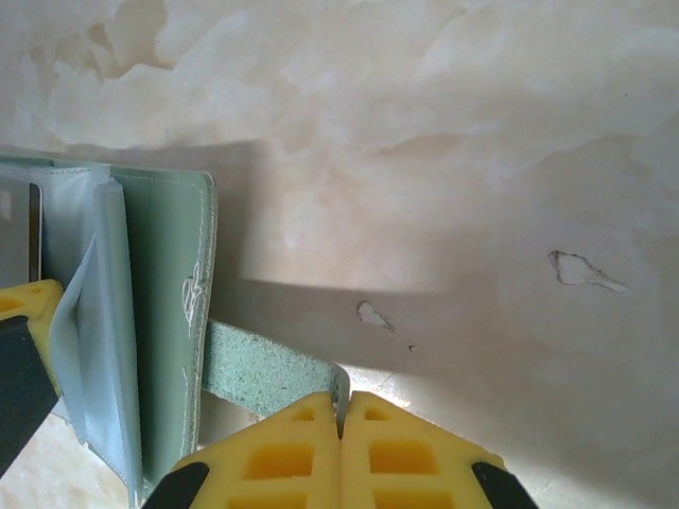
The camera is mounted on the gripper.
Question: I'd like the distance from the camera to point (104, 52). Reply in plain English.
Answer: The picture puts point (104, 52) at a depth of 0.15 m.

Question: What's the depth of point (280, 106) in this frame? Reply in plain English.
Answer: Point (280, 106) lies at roughly 0.12 m from the camera.

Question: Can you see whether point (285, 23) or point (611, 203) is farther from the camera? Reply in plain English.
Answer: Of point (285, 23) and point (611, 203), the camera is farther from point (285, 23).

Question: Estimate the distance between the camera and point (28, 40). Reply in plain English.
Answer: The estimated depth of point (28, 40) from the camera is 0.17 m.

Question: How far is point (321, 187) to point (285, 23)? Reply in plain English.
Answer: The vector from point (321, 187) to point (285, 23) has a length of 0.05 m.

